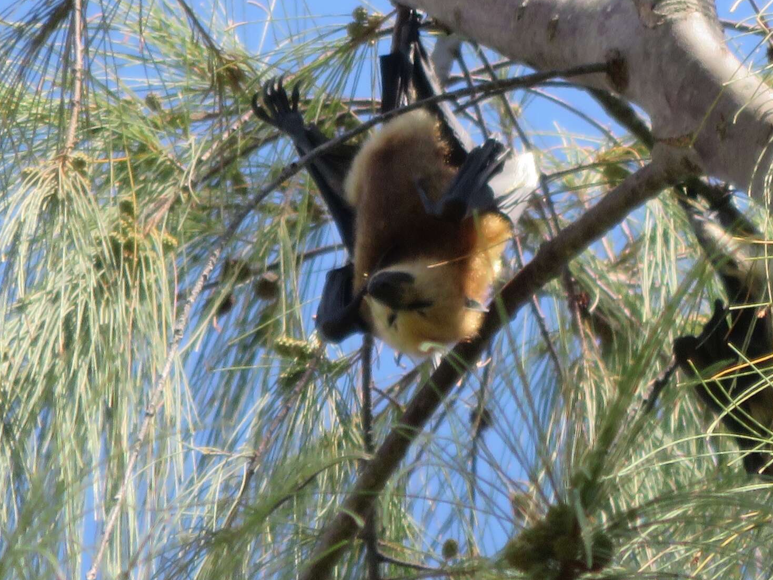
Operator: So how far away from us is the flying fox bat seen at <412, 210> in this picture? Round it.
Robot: Its depth is about 133 centimeters.
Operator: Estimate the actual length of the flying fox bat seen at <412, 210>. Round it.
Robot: About 26 centimeters.
